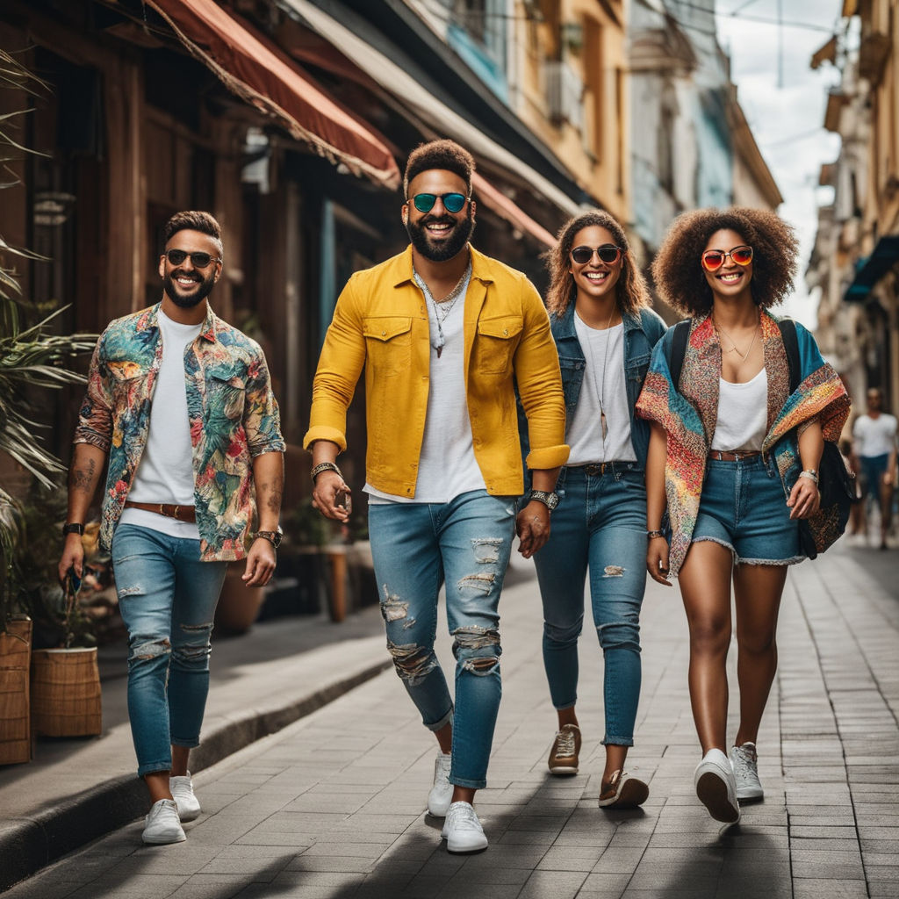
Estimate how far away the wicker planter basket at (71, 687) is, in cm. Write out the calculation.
Endpoints: (67, 648), (67, 738)
Physical span ≈ 36.9 cm
Apparent span = 738 - 648 = 90 px
Focal length ≈ 1560 px
Depth = focal length × physical span / apparent span = 1560 × 36.9 / 90 = 639.6 cm
